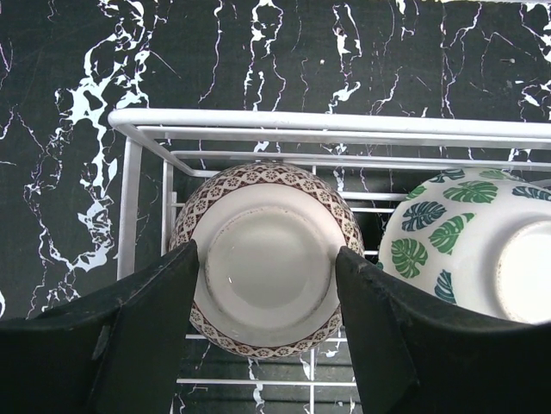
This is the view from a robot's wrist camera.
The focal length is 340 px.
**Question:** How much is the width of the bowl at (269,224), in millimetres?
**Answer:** approx. 75 mm

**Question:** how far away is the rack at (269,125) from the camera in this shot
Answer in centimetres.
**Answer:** approx. 11.1 cm

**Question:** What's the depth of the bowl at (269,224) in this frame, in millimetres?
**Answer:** approx. 136 mm

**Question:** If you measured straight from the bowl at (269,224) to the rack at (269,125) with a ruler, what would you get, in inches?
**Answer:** approx. 1.7 in

